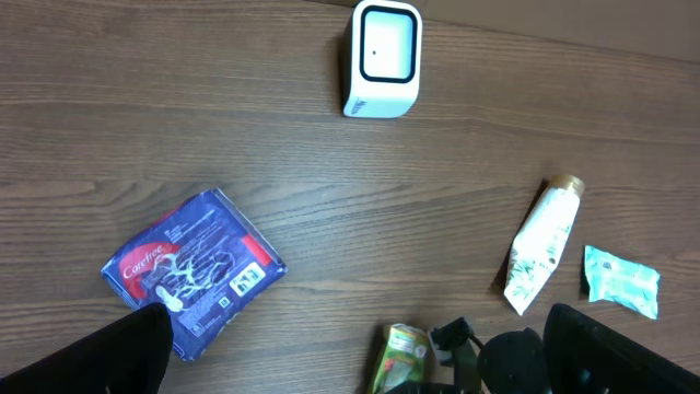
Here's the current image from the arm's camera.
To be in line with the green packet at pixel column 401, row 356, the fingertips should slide 61 millimeters to the right.
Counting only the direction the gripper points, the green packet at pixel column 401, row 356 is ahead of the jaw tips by 232 millimeters.
